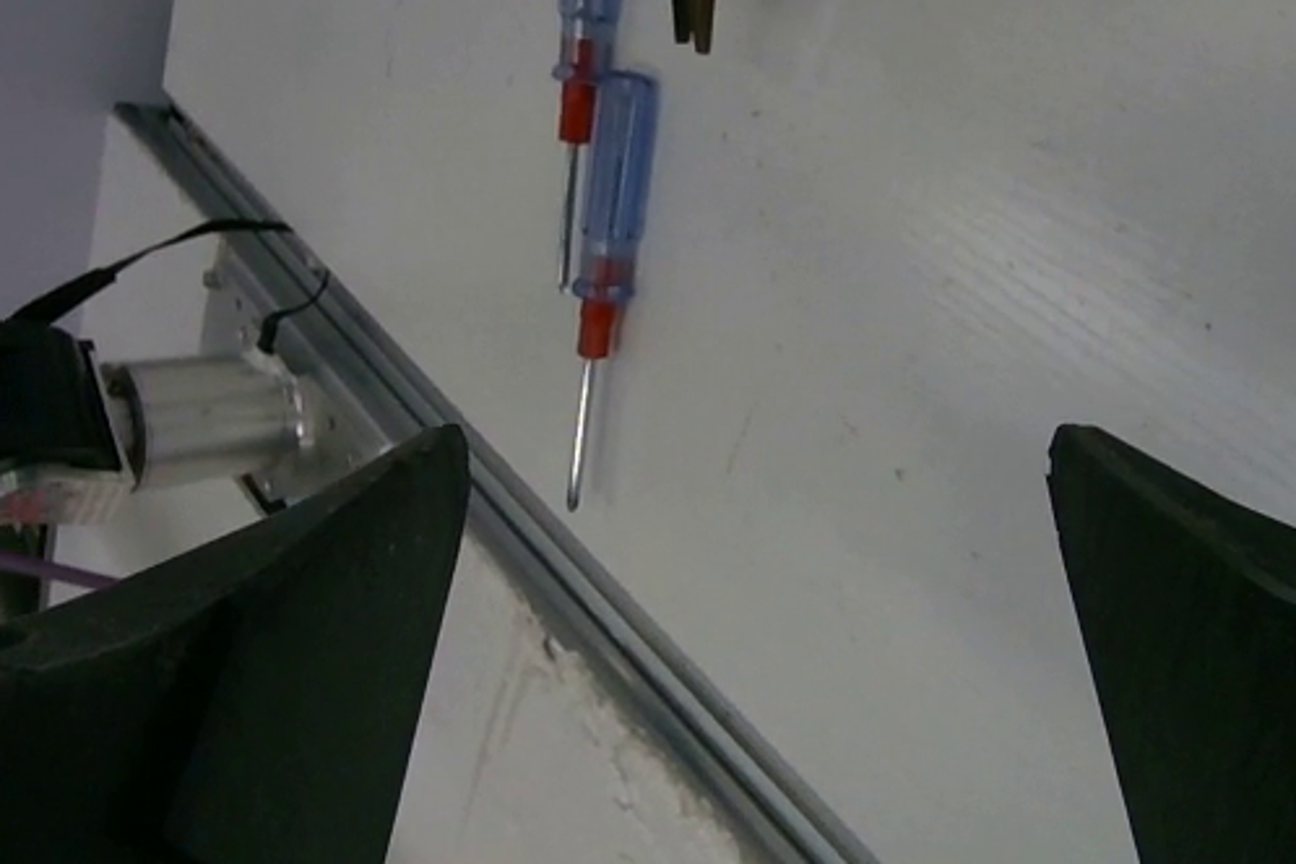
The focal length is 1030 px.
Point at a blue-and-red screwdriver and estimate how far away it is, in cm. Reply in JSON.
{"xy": [625, 131], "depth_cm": 34.9}
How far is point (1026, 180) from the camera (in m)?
0.268
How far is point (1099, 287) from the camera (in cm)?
25.6
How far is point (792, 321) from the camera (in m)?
0.322
